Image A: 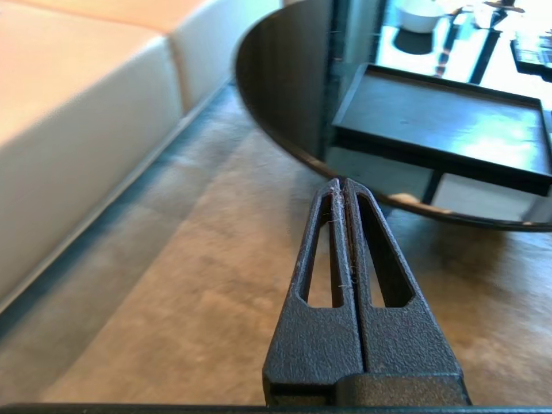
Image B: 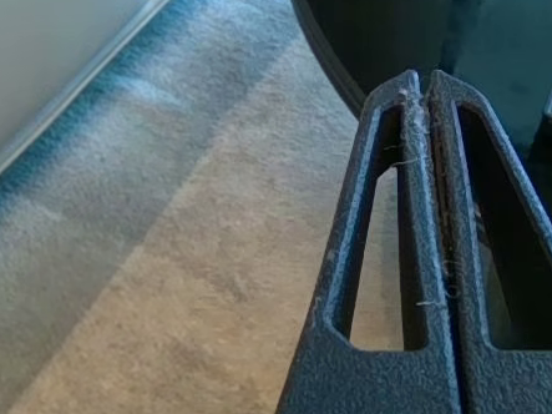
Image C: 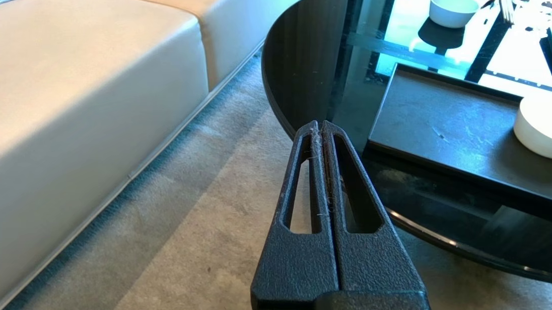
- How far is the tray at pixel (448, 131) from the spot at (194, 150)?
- 31.9 inches.
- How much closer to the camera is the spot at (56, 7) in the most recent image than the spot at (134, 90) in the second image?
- 13.0 inches.
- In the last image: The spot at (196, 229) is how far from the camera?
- 35.9 inches.
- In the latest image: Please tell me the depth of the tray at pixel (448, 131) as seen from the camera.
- 21.2 inches.
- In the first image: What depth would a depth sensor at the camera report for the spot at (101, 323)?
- 34.1 inches.
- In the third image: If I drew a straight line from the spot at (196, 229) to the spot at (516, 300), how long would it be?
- 32.8 inches.
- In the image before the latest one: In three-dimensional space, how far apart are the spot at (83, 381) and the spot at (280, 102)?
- 18.3 inches.
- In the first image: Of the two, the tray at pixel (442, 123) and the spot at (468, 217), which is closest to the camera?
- The spot at (468, 217).
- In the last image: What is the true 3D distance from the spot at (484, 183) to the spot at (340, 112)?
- 9.7 inches.
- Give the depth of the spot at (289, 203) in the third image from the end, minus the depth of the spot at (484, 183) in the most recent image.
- 26.0 inches.
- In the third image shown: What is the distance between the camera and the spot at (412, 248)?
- 34.6 inches.
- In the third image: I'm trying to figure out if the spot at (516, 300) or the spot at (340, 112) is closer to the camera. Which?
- The spot at (340, 112).
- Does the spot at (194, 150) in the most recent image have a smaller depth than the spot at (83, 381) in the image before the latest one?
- No.
